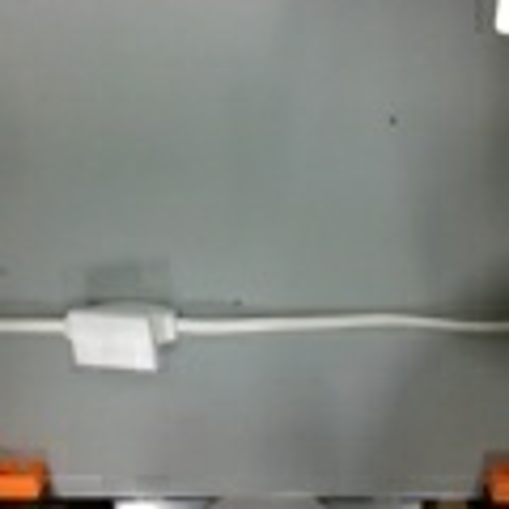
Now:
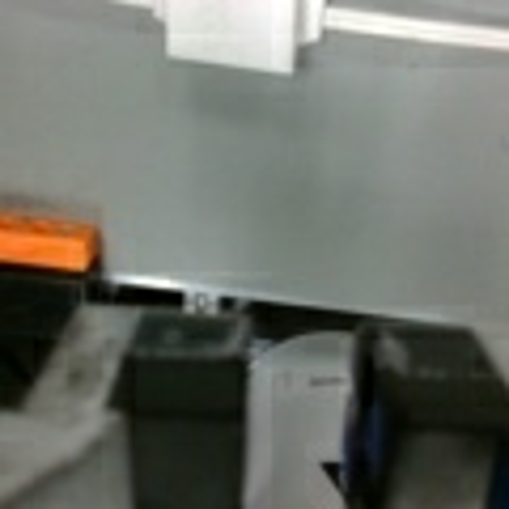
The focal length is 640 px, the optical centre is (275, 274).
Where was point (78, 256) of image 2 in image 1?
[32, 487]
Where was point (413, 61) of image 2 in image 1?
[243, 344]
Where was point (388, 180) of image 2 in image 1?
[242, 413]
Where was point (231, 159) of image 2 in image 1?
[134, 409]
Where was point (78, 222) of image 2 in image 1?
[32, 460]
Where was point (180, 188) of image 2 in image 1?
[102, 431]
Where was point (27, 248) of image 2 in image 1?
out of view
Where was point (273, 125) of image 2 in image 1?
[160, 387]
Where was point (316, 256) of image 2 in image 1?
[203, 466]
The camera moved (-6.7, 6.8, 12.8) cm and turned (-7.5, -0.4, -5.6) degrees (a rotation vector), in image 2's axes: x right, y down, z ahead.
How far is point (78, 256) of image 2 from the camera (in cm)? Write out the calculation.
Match in image 1: (32, 487)
Lens distortion: small
With the camera's turn undone = (32, 487) rotated by (7.5, 0.4, 5.6) degrees = (30, 374)
Shift in y = 374 - 256 = 118 px
Pixels from centre = 374 - 274 = 100 px
Depth = (focal length * move down - pixels from centre * move ahead) / shift = (640 * 6.8 - 100 * 12.8) / 118 = (4352 - 1280) / 118 = 3072 / 118 = 26.0 cm
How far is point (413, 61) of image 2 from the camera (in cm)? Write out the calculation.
Match in image 1: (243, 344)
Lens distortion: small
With the camera's turn undone = (243, 344) rotated by (7.5, 0.4, 5.6) degrees = (245, 257)
Shift in y = 257 - 61 = 196 px
Pixels from centre = 257 - 274 = -17 px
Depth = (focal length * move down - pixels from centre * move ahead) / shift = (640 * 6.8 - (-17) * 12.8) / 196 = (4352 - (-217.6)) / 196 = 4569.6 / 196 = 23.3 cm
